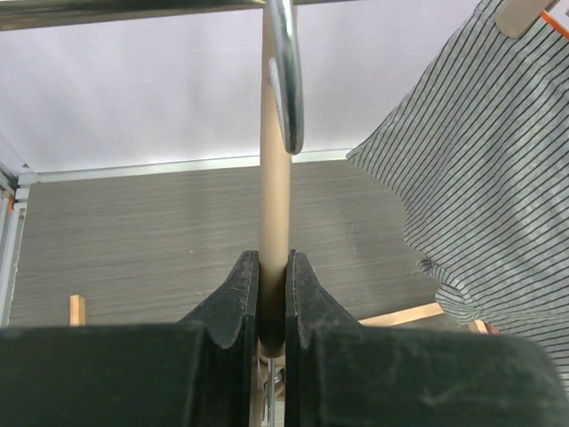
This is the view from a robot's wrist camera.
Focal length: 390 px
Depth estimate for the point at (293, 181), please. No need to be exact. About 71 centimeters
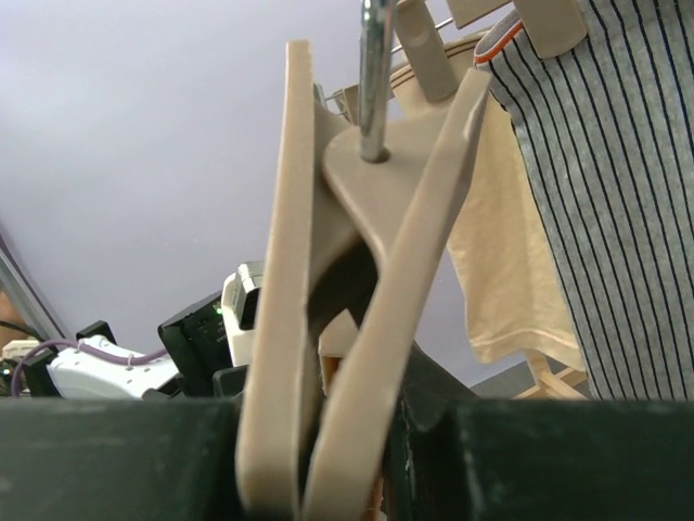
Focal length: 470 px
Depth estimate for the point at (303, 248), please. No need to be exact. About 7 centimeters
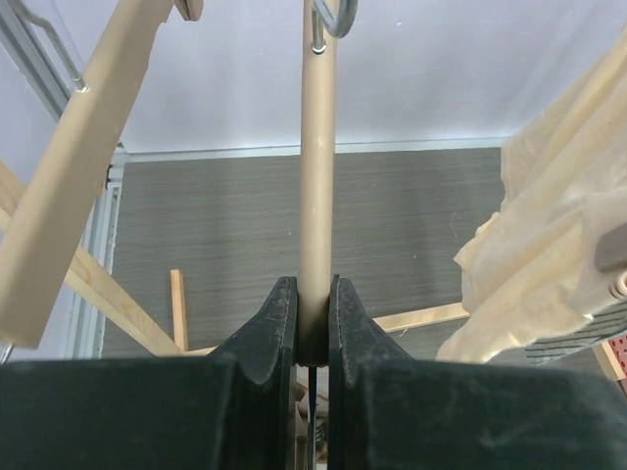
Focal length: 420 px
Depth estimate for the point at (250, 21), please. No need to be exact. About 55 centimeters
